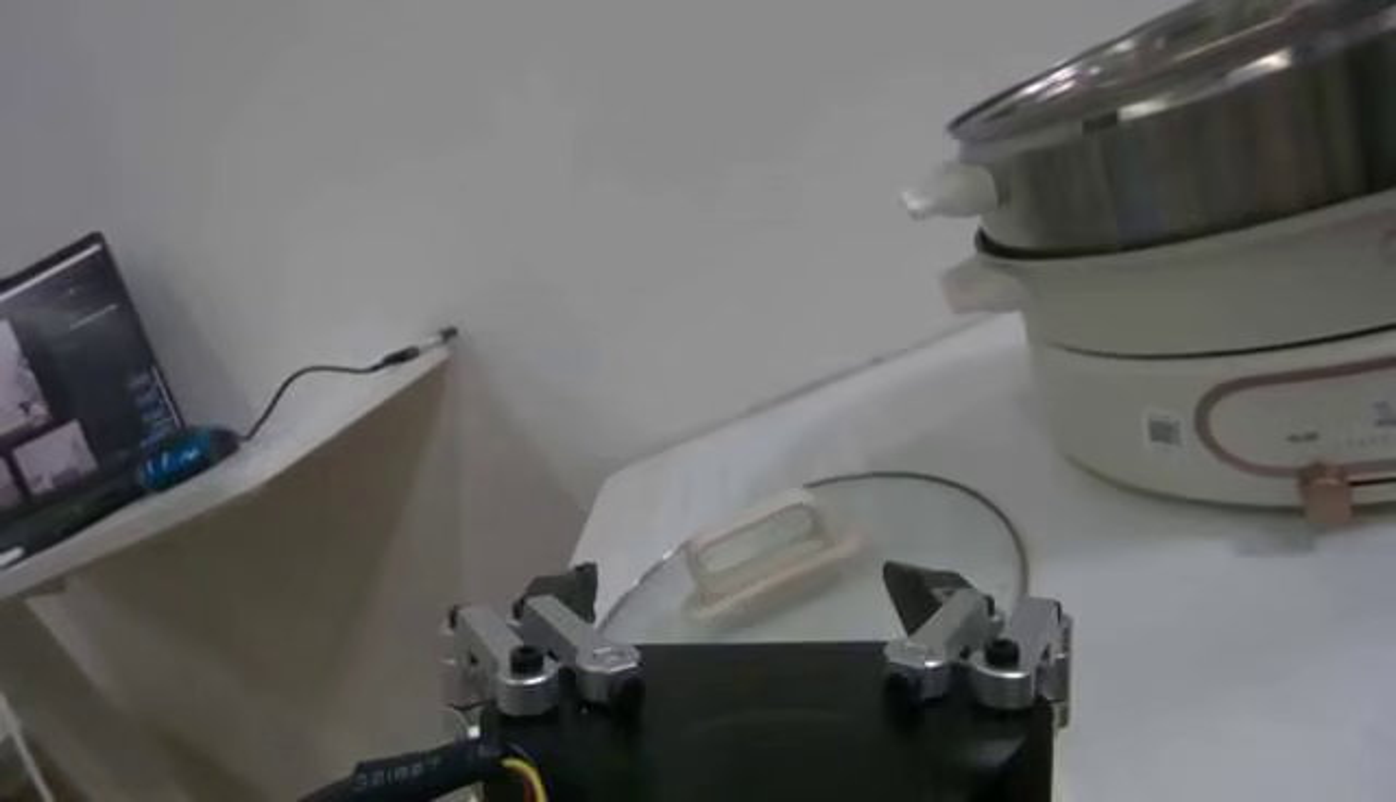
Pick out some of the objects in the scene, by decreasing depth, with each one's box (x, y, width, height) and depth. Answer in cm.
- black laptop: [0, 233, 181, 336]; 75.9 cm
- white electric cooker: [905, 0, 491, 525]; 29.4 cm
- stainless steel steamer pot: [905, 0, 491, 257]; 27.3 cm

